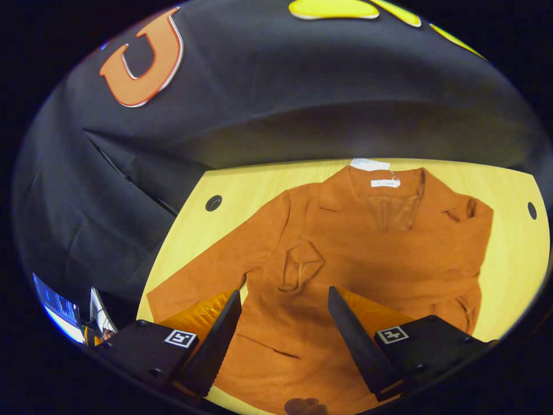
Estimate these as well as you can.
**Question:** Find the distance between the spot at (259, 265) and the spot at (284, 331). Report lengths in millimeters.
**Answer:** About 134mm.

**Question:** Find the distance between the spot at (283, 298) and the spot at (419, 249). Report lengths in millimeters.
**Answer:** About 224mm.

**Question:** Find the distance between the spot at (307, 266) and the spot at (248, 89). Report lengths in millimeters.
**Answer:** About 339mm.

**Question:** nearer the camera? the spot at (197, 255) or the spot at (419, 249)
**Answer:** The spot at (419, 249).

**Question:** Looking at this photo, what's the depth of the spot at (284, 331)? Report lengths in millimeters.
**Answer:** About 221mm.

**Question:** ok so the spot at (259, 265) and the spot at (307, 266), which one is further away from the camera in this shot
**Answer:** The spot at (259, 265).

